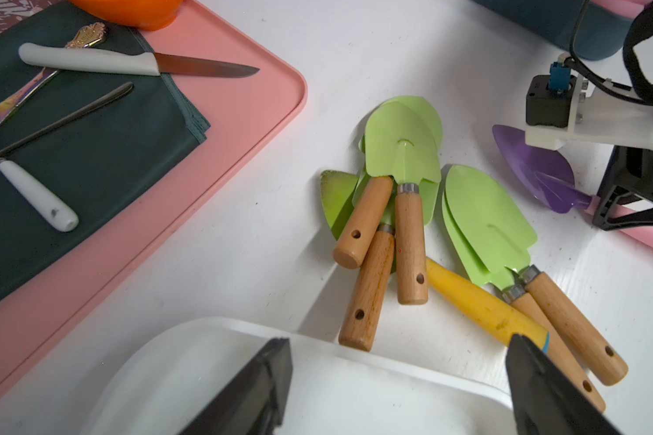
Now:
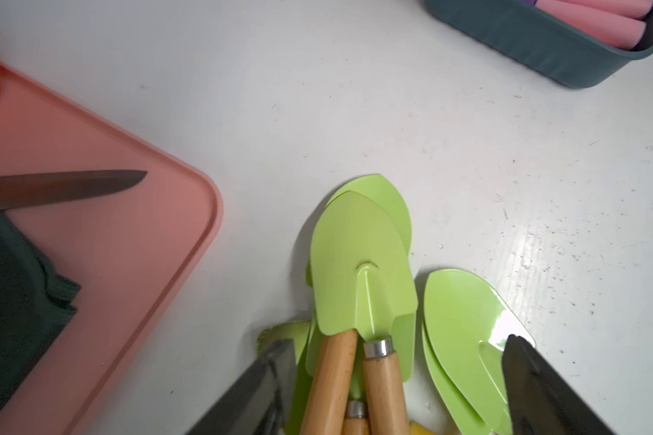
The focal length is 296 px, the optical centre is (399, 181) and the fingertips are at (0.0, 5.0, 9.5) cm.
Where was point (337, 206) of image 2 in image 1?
[387, 107]
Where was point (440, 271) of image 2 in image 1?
[461, 166]
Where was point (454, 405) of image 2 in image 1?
[465, 255]
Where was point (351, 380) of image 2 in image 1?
[385, 208]
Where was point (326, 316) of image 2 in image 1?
[372, 166]
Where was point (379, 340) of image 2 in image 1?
[409, 183]
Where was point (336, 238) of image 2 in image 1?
[384, 122]
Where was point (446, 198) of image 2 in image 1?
[472, 122]
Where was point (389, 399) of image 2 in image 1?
[412, 217]
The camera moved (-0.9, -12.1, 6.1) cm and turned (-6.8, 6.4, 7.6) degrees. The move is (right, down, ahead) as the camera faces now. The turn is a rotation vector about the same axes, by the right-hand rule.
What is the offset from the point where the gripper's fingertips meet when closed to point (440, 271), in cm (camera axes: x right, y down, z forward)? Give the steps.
Match in image 1: (461, 166)
Lens distortion: small
Corrected for the turn = (461, 166) rotated by (6.8, -6.4, -7.6) degrees = (423, 125)
Disparity in y = 125 - 271 = -146 px
Pixels from centre = 125 - 181 = -56 px
Depth = (focal length * move down - pixels from centre * move ahead) / disparity = (296 * (-12.1) - (-56) * 6.1) / (-146) = (-3581.6 - (-341.6)) / (-146) = -3240 / (-146) = 22.2 cm
Right of the camera ~ 3.1 cm
Down from the camera ~ 6.3 cm
Offset = (right, down, depth) - fingertips = (3.1, 6.3, 22.2) - (0.0, 5.0, 9.5) = (3.1, 1.3, 12.7) cm
Would the fingertips close on that exact spot? no
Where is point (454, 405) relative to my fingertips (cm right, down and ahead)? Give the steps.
Match in image 1: (465, 255)
Lens distortion: small
Corrected for the turn = (465, 255) rotated by (6.8, -6.4, -7.6) degrees = (437, 211)
Disparity in y = 211 - 405 = -194 px
Pixels from centre = 211 - 181 = 30 px
Depth = (focal length * move down - pixels from centre * move ahead) / disparity = (296 * (-12.1) - 30 * 6.1) / (-194) = (-3581.6 - 183) / (-194) = -3764.6 / (-194) = 19.4 cm
Right of the camera ~ 3.7 cm
Down from the camera ~ 13.8 cm
Offset = (right, down, depth) - fingertips = (3.7, 13.8, 19.4) - (0.0, 5.0, 9.5) = (3.7, 8.8, 9.9) cm
Would the fingertips close on that exact spot? no
